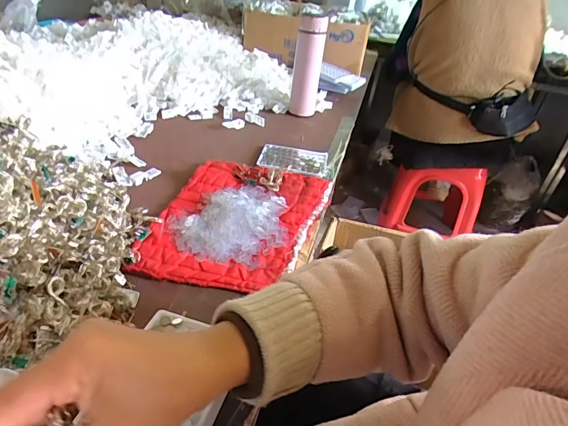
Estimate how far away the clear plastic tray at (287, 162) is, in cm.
74.5
